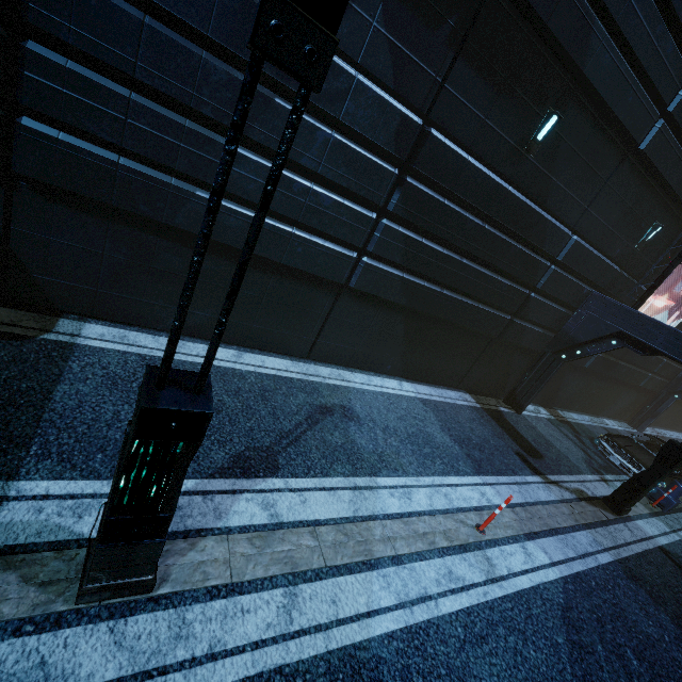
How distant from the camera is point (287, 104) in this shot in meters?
5.70

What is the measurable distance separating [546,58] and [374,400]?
825cm

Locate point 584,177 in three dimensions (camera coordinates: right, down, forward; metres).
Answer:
(6.42, -4.31, 8.98)

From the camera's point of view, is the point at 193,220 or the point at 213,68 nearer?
the point at 213,68

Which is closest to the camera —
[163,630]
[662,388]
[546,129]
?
[163,630]

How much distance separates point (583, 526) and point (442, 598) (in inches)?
220

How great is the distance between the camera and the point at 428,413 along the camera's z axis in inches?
378

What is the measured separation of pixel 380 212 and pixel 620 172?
7.22 m

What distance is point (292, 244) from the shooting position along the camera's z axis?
7.00m

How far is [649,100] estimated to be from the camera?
26.7 ft

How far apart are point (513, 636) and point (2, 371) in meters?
8.21

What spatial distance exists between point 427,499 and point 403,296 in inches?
186

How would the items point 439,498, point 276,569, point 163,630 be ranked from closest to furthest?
point 163,630, point 276,569, point 439,498

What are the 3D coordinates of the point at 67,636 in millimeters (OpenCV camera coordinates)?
(-2400, 2596, 2994)

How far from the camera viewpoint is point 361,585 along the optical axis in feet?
14.9

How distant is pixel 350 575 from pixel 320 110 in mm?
7306

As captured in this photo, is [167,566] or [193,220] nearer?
[167,566]

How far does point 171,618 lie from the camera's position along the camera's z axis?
11.2ft

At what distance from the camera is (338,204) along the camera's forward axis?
6.87 metres

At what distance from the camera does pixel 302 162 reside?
20.4ft

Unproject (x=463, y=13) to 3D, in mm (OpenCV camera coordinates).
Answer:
(2154, -5784, 6020)

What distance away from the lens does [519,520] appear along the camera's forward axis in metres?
7.25
